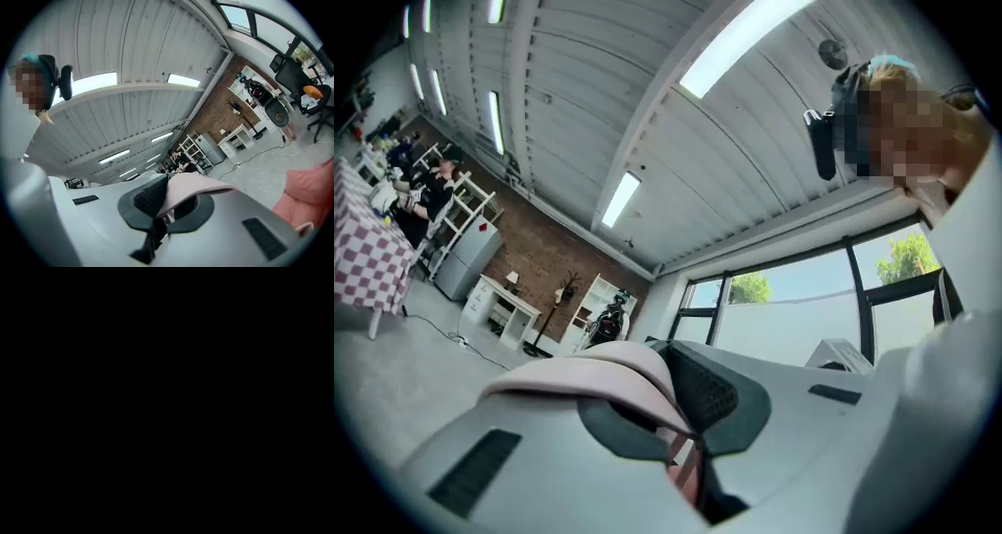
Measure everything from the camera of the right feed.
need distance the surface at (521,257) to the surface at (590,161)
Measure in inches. 107.6 inches
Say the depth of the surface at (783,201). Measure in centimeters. 175.9 centimeters
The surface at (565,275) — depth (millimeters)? 3431 millimeters
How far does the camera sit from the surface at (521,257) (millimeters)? 2946 millimeters
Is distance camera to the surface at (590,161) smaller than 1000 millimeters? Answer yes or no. No
